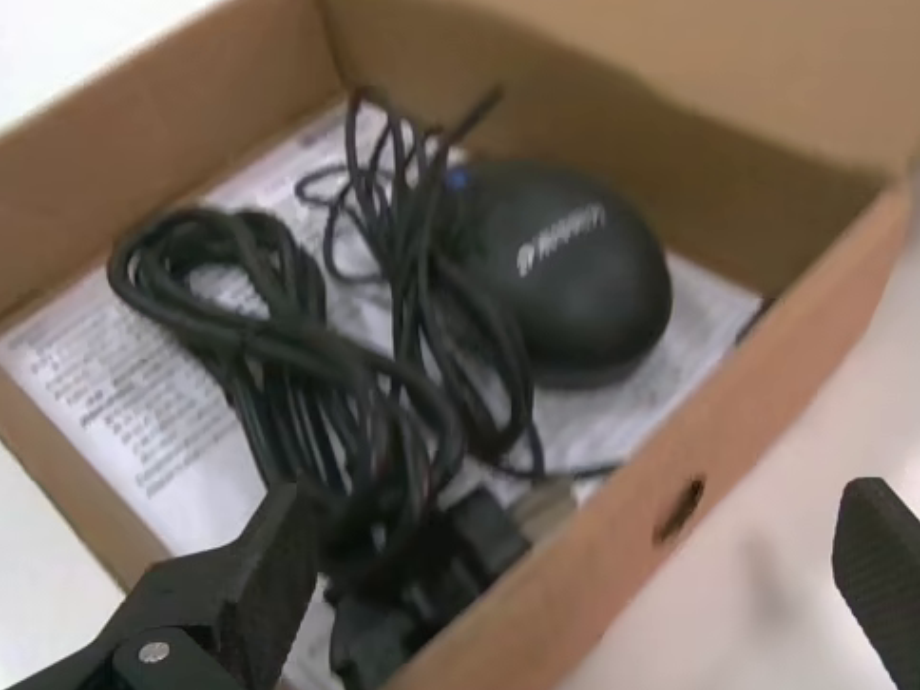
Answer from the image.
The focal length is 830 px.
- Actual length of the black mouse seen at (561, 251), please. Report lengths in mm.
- Looks like 72 millimetres.
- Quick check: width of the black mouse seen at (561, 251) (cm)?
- 4.7 centimetres, roughly.
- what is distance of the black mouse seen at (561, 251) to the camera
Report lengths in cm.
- I'd say 22.0 centimetres.
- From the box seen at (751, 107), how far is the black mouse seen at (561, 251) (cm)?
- Around 6.3 centimetres.
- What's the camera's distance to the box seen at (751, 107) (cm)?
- That's 21.9 centimetres.
